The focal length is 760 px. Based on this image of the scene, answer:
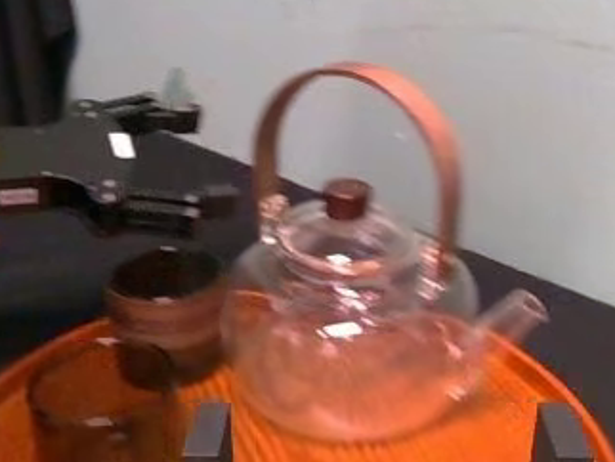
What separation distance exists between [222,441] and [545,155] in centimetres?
44.3

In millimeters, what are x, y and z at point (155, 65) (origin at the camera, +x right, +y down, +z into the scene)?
(-186, -204, 934)

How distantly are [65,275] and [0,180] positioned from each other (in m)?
0.212

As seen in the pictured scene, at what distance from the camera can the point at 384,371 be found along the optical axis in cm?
37.6

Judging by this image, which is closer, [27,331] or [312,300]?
[312,300]

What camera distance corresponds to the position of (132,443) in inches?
13.08

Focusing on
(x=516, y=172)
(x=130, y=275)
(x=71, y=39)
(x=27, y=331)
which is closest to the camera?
(x=130, y=275)

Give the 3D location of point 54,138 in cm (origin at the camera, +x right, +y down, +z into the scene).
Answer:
(-13.8, -5.1, 41.9)

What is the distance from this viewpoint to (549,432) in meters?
0.164

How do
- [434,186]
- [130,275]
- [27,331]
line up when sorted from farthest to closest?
[434,186], [27,331], [130,275]

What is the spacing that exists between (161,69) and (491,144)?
1.606ft

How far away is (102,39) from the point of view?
1.016 m

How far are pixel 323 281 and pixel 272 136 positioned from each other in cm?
9.3

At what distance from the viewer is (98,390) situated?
1.306ft

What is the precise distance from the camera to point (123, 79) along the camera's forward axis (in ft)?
3.298

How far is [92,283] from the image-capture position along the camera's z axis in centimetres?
57.8

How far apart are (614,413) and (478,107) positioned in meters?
0.263

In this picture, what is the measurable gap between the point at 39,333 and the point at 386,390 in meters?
0.258

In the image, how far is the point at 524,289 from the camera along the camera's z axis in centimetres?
55.5

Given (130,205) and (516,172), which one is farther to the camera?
(516,172)

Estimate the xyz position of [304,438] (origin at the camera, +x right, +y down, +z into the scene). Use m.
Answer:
(-0.001, 0.110, 0.405)

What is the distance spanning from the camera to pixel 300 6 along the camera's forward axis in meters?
0.709

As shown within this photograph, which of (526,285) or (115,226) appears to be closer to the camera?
(115,226)
